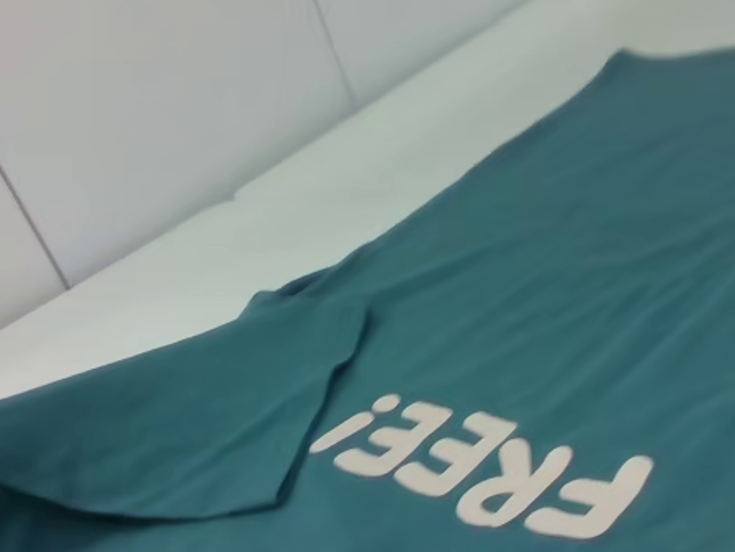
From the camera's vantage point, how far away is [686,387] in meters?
0.41

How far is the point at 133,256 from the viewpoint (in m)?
0.95

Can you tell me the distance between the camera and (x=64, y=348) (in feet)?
2.58

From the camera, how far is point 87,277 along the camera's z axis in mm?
959

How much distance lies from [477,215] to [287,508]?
0.30 m

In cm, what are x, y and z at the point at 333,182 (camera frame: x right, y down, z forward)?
(-3.1, -8.6, 91.6)

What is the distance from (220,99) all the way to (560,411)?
68.7 centimetres

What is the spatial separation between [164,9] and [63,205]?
0.21 meters

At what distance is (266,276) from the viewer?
75.9 cm

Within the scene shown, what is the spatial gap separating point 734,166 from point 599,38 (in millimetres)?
435

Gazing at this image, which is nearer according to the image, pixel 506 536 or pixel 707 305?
pixel 506 536

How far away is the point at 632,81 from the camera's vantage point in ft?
2.66

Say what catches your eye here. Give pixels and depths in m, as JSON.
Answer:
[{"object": "pale panelled wall", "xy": [110, 82], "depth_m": 0.954}, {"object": "shirt", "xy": [649, 295], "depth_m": 0.490}]

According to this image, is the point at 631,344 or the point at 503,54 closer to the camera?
the point at 631,344

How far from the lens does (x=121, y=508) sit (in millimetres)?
490

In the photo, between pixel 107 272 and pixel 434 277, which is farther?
pixel 107 272

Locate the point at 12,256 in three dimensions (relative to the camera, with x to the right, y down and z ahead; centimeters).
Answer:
(-32.2, -1.7, 91.8)

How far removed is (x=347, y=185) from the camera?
887 mm
